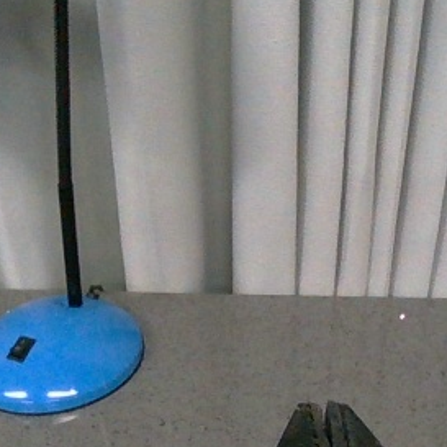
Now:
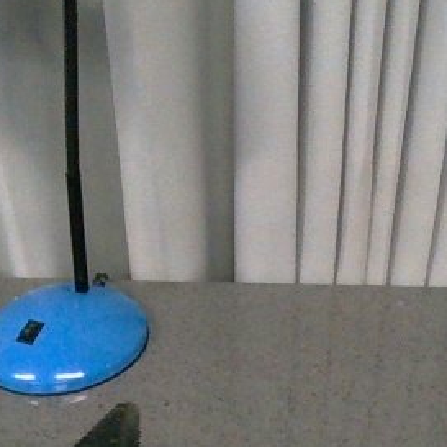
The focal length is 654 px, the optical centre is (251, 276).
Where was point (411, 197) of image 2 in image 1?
[414, 207]
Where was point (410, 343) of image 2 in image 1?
[413, 358]
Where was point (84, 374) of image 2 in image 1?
[77, 392]
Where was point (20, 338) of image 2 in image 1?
[11, 354]
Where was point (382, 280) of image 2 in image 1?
[384, 292]
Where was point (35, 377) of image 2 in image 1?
[26, 395]
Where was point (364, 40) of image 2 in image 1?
[366, 46]
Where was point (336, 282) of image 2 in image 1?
[337, 294]
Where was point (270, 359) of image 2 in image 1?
[269, 375]
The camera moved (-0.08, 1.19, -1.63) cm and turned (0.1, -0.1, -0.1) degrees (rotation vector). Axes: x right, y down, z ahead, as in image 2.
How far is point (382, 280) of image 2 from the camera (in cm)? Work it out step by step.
Match in image 1: (384, 292)
Lens distortion: small
With the camera's turn undone = (384, 292) rotated by (-0.1, 0.1, 0.1) degrees = (385, 293)
Disparity in y = 293 - 280 = 13 px
Pixels from centre = 293 - 276 = 17 px
Depth = (focal length * move down - pixels from centre * move ahead) / disparity = (654 * 1.19 - 17 * (-1.63)) / 13 = (778.26 - (-27.71)) / 13 = 805.97 / 13 = 62.0 cm
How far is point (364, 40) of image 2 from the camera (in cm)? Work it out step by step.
Match in image 1: (366, 46)
Lens distortion: small
With the camera's turn undone = (366, 46) rotated by (-0.1, 0.1, 0.1) degrees = (368, 47)
Disparity in y = 47 - 40 = 7 px, too small to triangulate
Depth by eye ≈ 48.4 cm
